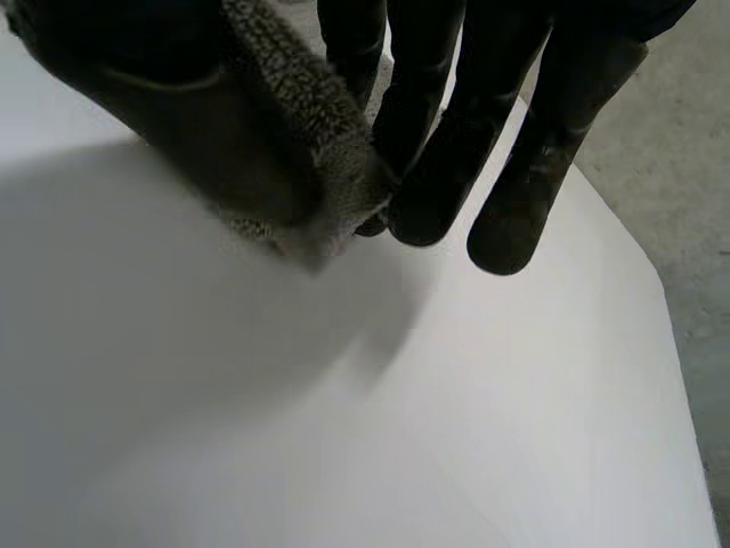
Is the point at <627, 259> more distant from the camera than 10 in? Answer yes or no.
yes

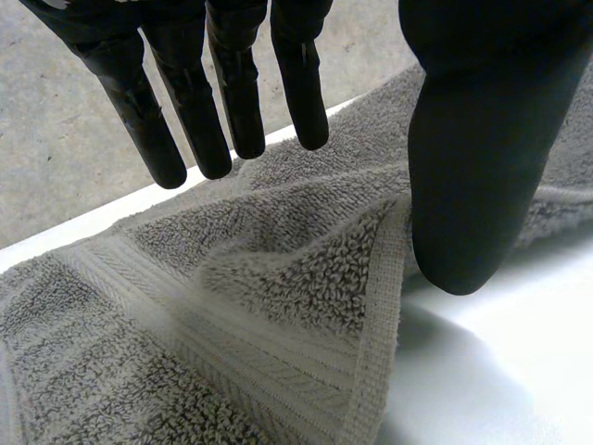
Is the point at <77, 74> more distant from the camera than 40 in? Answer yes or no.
no

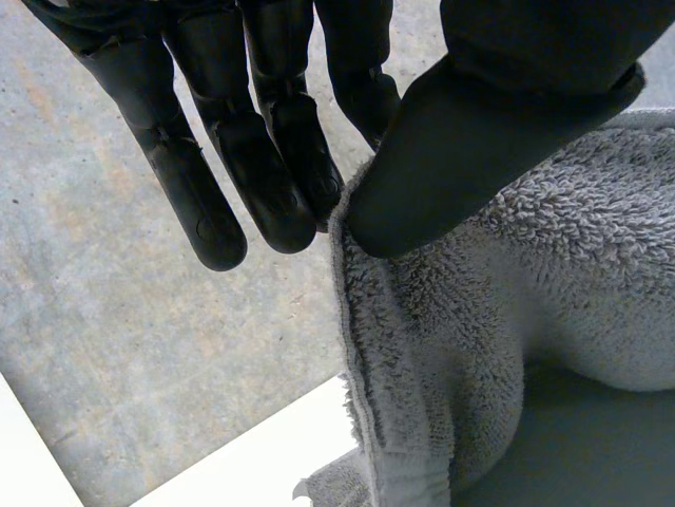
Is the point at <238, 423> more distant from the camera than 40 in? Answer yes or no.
no

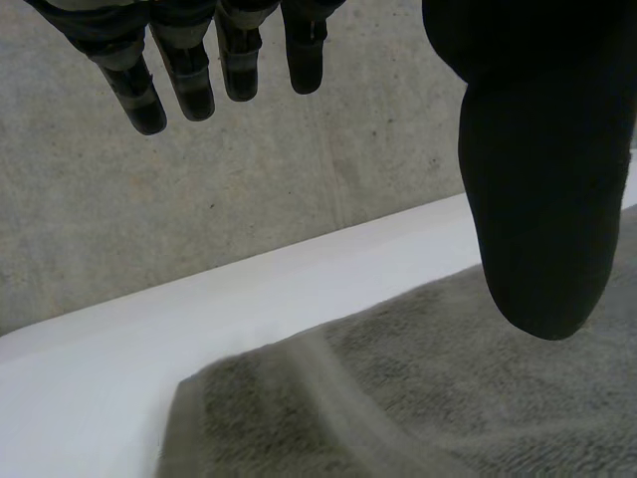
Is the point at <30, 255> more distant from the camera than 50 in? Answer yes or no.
no

